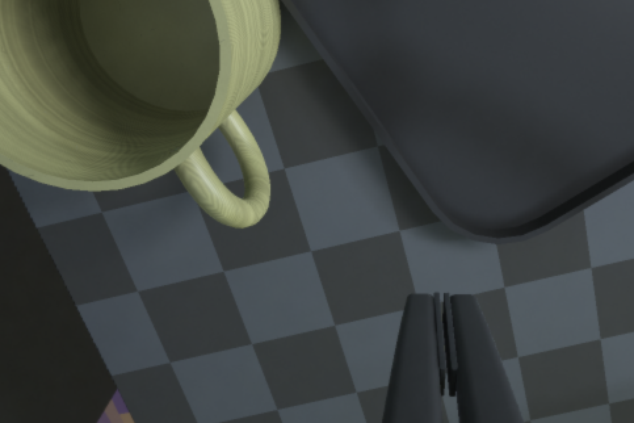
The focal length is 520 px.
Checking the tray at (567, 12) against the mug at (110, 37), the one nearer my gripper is the tray.
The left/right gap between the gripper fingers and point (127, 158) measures 9.8 centimeters to the left.
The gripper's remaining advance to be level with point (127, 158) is 4.8 centimeters.
